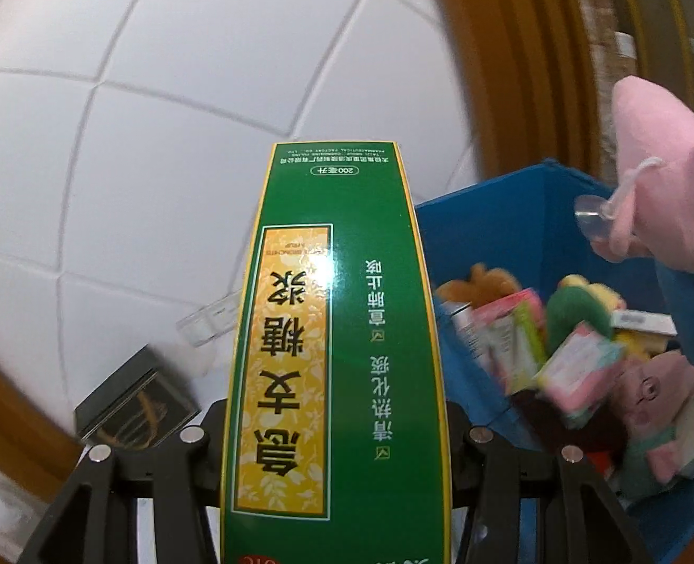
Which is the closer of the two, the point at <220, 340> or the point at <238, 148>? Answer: the point at <238, 148>
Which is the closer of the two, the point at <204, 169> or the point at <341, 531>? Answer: the point at <341, 531>
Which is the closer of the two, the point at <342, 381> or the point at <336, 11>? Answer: the point at <342, 381>
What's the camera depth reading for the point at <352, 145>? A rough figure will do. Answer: approx. 122 mm
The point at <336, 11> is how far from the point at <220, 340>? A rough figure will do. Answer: approx. 807 mm
